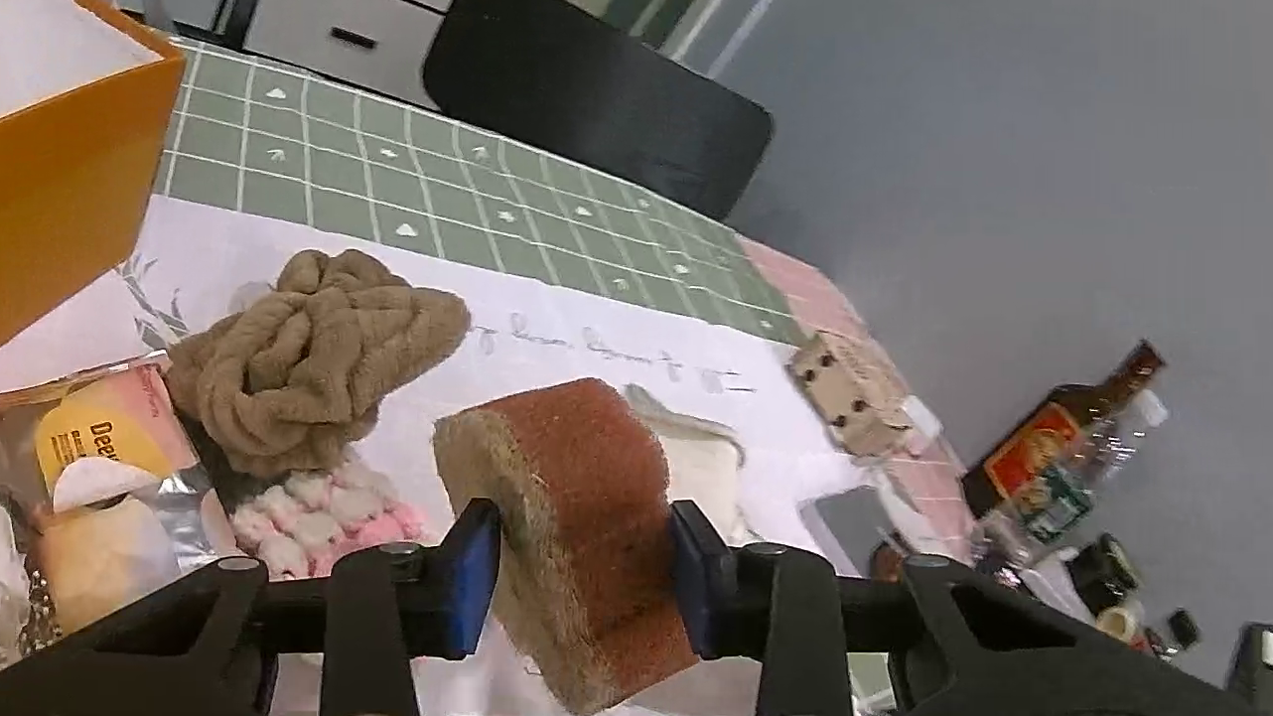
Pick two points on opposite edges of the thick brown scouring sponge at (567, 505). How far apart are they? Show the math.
True span ≈ 6.4 cm
Edges: (521, 392), (643, 687)
Span in pixels = √((643 - 521)² + (687 - 392)²) = 319 px
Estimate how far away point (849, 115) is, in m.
0.997
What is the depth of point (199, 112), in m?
0.455
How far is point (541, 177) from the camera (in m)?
0.678
